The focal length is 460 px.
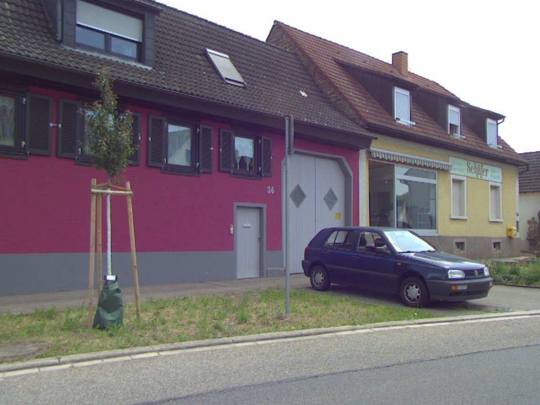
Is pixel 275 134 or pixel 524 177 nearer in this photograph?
pixel 275 134

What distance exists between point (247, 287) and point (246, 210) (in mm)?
3592

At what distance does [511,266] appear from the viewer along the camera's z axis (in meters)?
12.5

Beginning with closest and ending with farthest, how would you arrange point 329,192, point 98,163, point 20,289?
point 98,163 < point 20,289 < point 329,192

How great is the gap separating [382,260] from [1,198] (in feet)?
24.8

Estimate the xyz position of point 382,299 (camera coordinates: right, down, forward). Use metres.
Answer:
(2.08, 1.72, 8.49)

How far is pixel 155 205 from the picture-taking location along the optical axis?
11009mm

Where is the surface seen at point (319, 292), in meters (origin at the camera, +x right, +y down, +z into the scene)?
(0.97, 1.71, 9.00)

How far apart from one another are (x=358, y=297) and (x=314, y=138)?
7.10 meters

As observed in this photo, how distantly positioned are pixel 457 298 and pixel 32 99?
932 centimetres

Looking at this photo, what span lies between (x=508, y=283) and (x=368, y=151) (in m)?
6.75

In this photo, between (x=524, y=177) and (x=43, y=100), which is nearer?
(x=43, y=100)

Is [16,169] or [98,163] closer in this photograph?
[98,163]

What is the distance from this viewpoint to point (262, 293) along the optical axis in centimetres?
900

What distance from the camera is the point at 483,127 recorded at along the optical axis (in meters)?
22.7

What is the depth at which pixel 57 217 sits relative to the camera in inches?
375

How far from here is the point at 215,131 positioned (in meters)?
12.3

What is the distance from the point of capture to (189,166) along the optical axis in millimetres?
11693

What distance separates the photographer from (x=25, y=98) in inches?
363

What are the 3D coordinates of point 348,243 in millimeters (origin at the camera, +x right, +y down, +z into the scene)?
(1804, 900, 10588)

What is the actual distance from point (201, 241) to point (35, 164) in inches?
170

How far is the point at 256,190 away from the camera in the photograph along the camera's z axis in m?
13.1

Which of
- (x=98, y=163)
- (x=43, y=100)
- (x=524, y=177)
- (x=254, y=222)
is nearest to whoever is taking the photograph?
(x=98, y=163)
